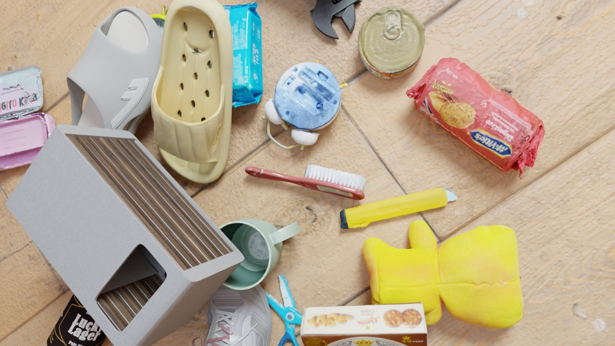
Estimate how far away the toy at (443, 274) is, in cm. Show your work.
Edge pixels: (366, 268), (520, 277)
Actual size ≈ 19.2 cm
Apparent size = √((520 - 366)² + (277 - 268)²) = 154 px
Focal length ≈ 440 px
Distance from the camera = focal length · actual size / apparent size = 440 · 19.2 / 154 = 54.9 cm
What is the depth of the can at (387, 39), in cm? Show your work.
Edge pixels: (391, 7), (391, 79)
Actual size ≈ 9.5 cm
Apparent size = 79 - 7 = 72 px
Distance from the camera = focal length · actual size / apparent size = 440 · 9.5 / 72 = 58.1 cm
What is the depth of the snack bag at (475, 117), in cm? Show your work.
Edge pixels: (423, 75), (536, 158)
Actual size ≈ 17.3 cm
Apparent size = √((536 - 423)² + (158 - 75)²) = 140 px
Distance from the camera = focal length · actual size / apparent size = 440 · 17.3 / 140 = 54.4 cm
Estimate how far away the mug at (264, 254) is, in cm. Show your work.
Edge pixels: (220, 229), (300, 229)
Actual size ≈ 10.6 cm
Apparent size = 300 - 220 = 80 px
Distance from the camera = focal length · actual size / apparent size = 440 · 10.6 / 80 = 58.3 cm
